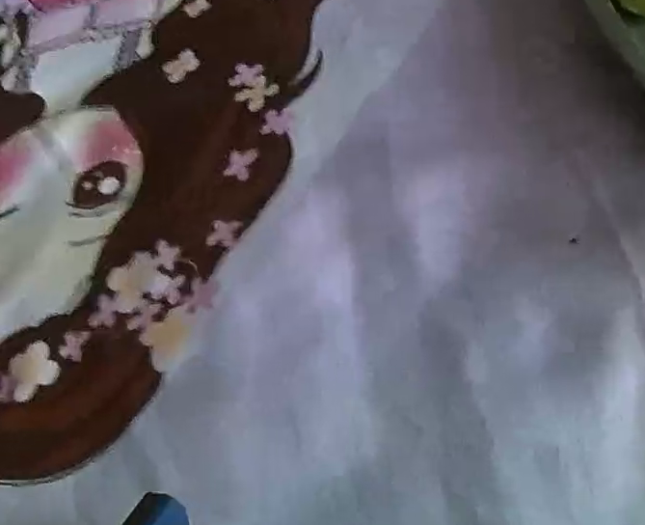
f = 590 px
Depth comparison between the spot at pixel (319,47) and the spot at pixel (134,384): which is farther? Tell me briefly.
The spot at pixel (319,47) is more distant.
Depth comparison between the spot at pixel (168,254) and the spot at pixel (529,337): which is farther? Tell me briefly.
The spot at pixel (168,254) is more distant.
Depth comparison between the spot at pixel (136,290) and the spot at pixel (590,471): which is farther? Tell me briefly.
The spot at pixel (136,290) is more distant.
